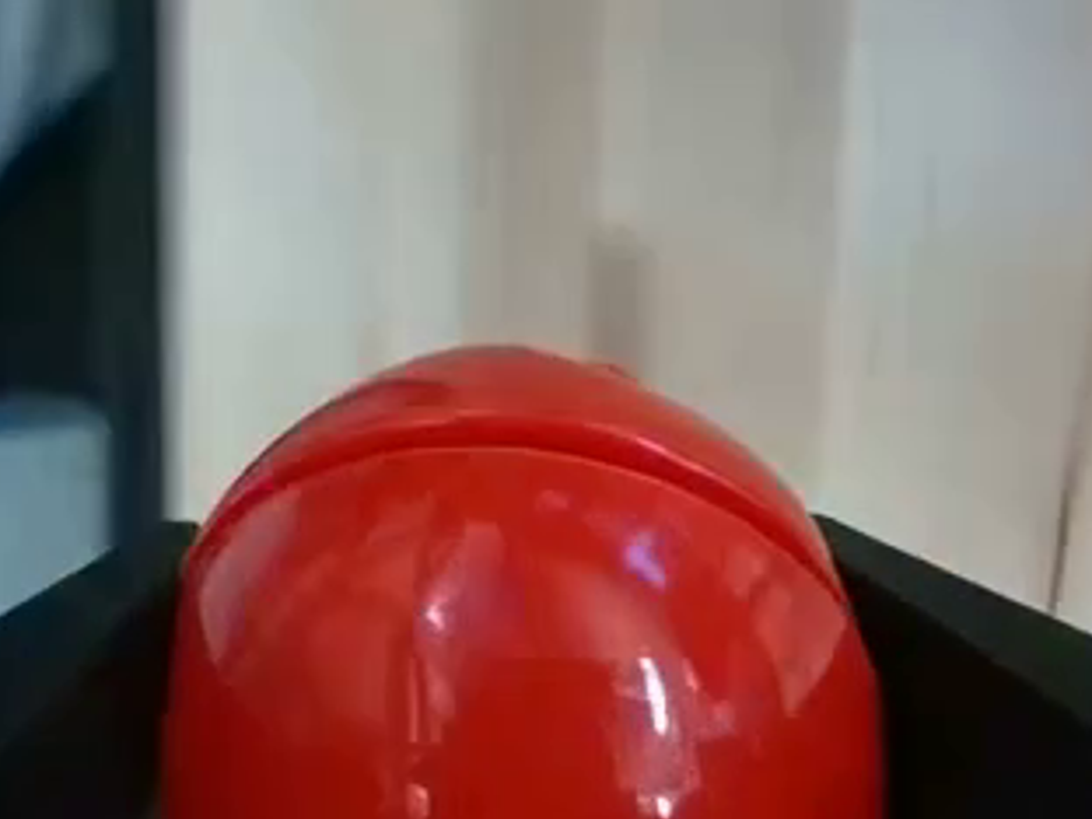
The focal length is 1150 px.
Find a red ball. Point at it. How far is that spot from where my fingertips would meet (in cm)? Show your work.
Where the fingertips would meet: pixel (519, 578), depth ~ 10.9 cm
Red ball: pixel (526, 719), depth ~ 7.2 cm
Ahead = object depth - fingertip depth = 7.2 - 10.9 = -3.7 cm
Right of the fingertips ~ -0.3 cm
Down from the fingertips ~ 0.3 cm
Straight-line distance = sqrt(ahead**2 + right**2 + down**2) = sqrt((-3.7)**2 + (-0.3)**2 + 0.3**2) = 3.7 cm
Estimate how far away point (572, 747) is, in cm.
7.2
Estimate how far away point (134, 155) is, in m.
0.24
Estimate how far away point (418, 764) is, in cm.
7.3
